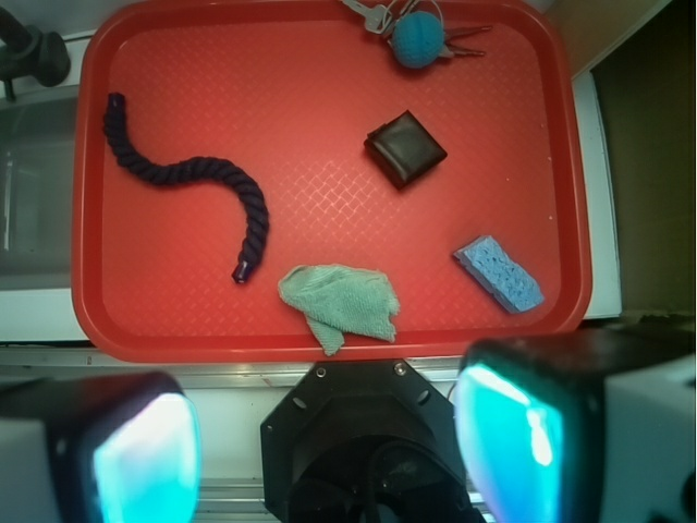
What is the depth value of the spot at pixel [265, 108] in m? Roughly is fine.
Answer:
0.29
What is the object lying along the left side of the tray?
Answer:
It is a dark, twisted piece of rope.
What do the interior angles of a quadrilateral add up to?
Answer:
360 degrees
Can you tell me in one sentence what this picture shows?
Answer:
A robot gripper's view looks down on a red tray holding several small household items, with a sink beside it.
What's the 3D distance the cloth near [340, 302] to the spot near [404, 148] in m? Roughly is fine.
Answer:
0.12
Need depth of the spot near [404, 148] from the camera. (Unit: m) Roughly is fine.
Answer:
0.27
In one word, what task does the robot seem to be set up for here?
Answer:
Grasping
